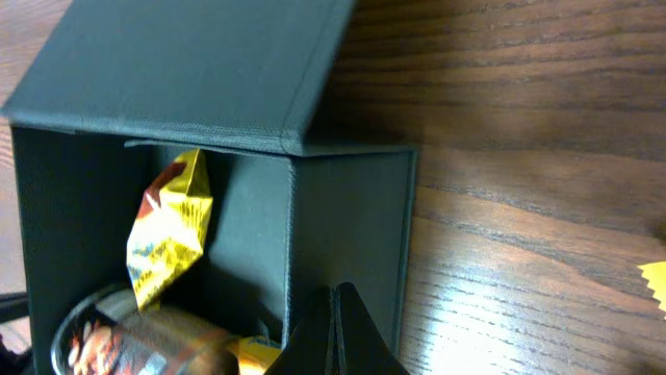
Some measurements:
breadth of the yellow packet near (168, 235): 4 centimeters.
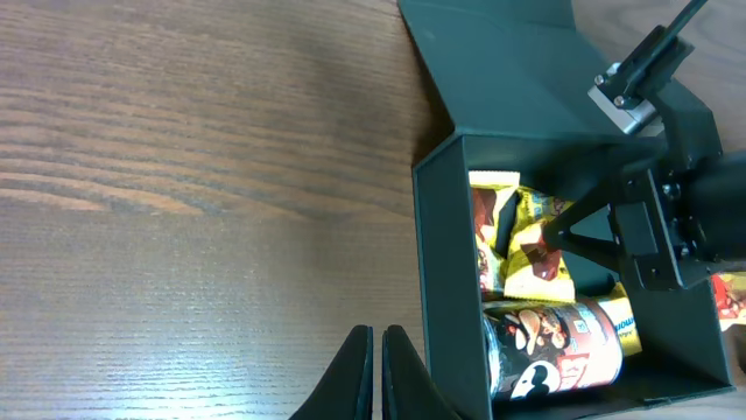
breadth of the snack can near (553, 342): 5 centimeters.
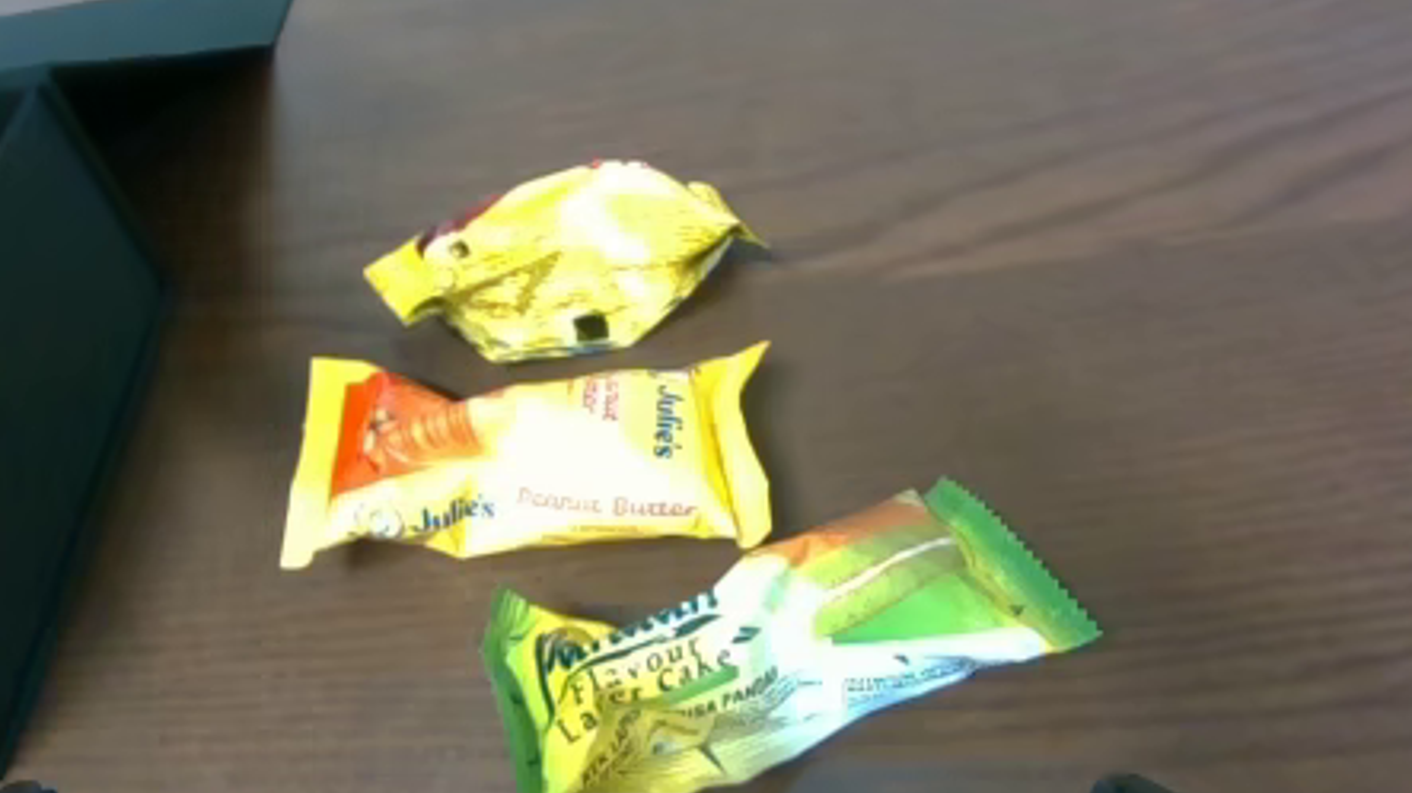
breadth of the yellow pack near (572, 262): 5 centimeters.
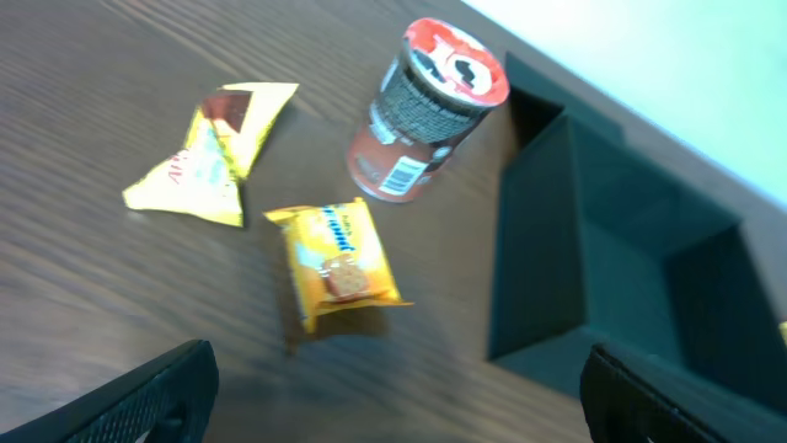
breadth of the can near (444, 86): 6 centimeters.
